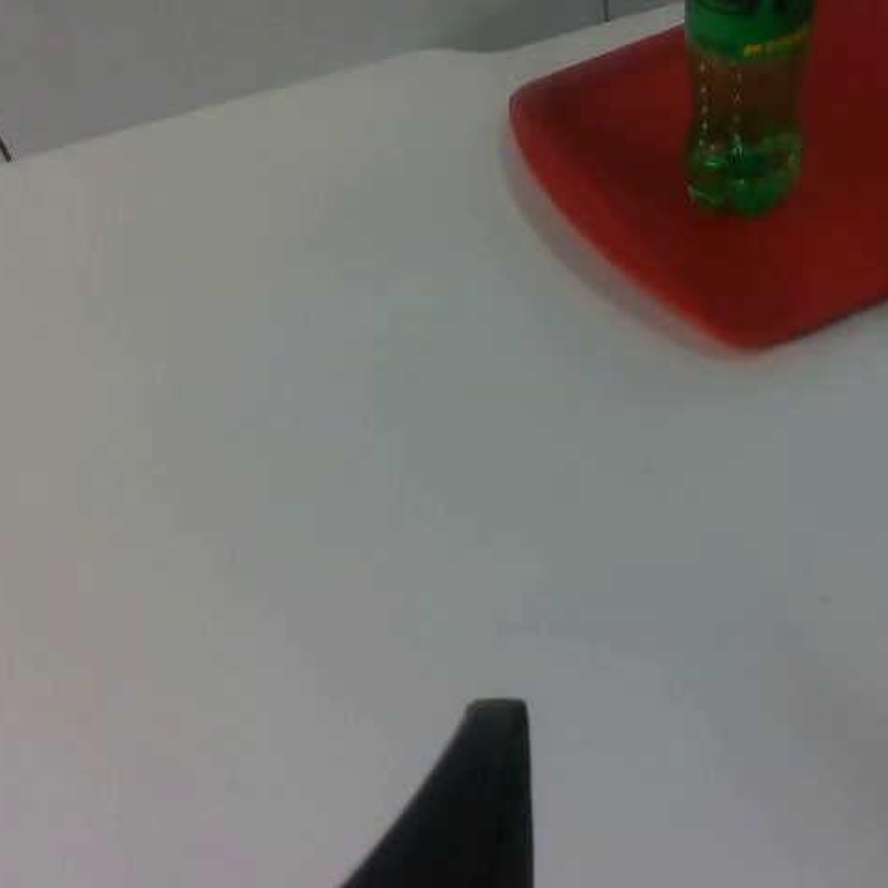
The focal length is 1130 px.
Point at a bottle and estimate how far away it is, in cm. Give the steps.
Pixel: (746, 45)
Edges: (694, 107), (800, 107)
Size in pixels = 800 - 694 = 106 px
Physical size ~ 5.3 cm
Depth = focal length * physical size / size in pixels = 1130 * 5.3 / 106 = 56.5 cm
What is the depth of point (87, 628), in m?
0.47
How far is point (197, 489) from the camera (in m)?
0.52
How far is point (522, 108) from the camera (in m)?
0.66
